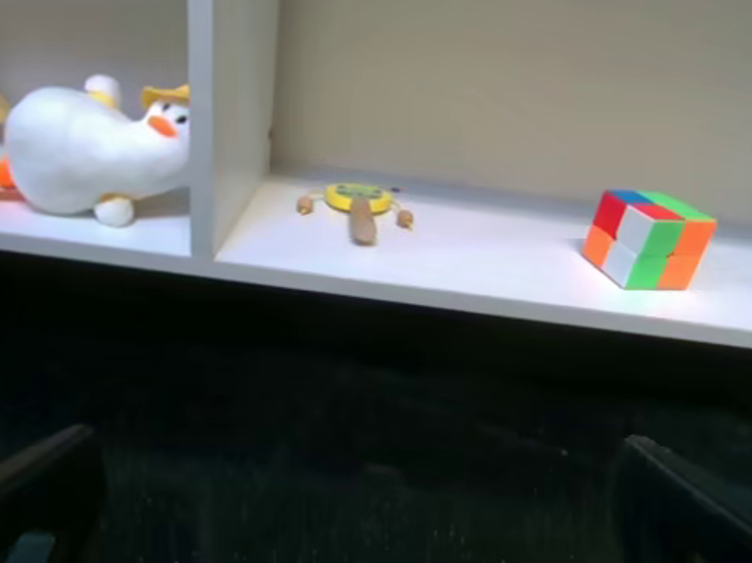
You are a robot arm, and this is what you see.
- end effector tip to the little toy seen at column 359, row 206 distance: 0.29 m
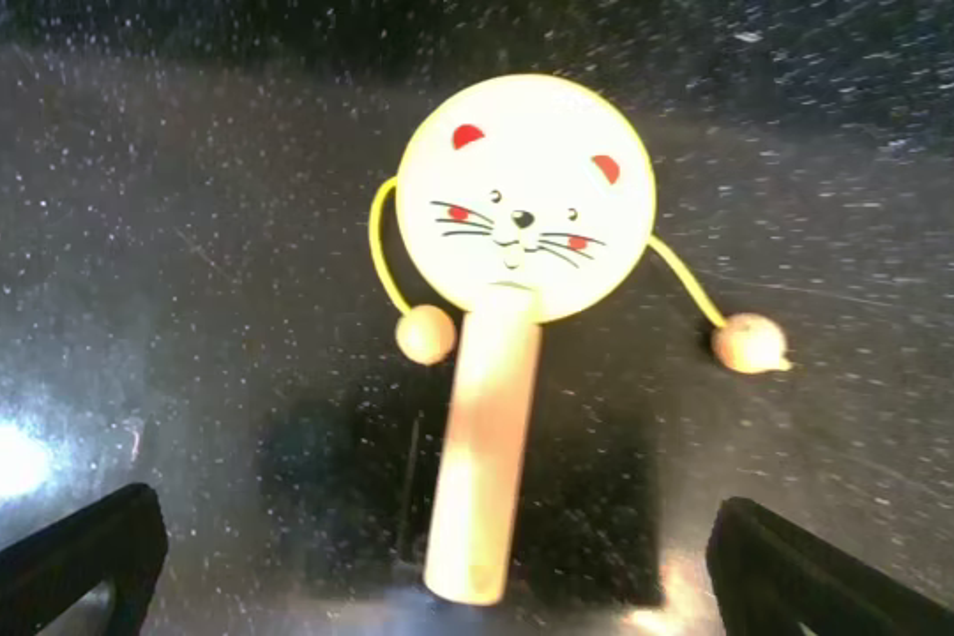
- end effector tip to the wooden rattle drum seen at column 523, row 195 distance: 0.06 m
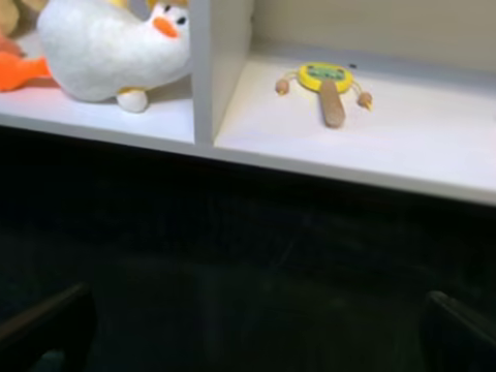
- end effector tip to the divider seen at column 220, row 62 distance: 0.18 m
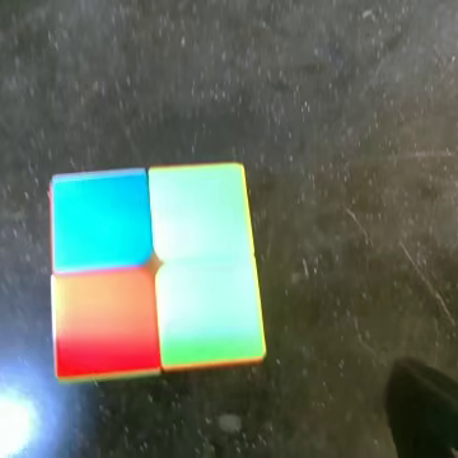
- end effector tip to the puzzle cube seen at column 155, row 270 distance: 0.02 m
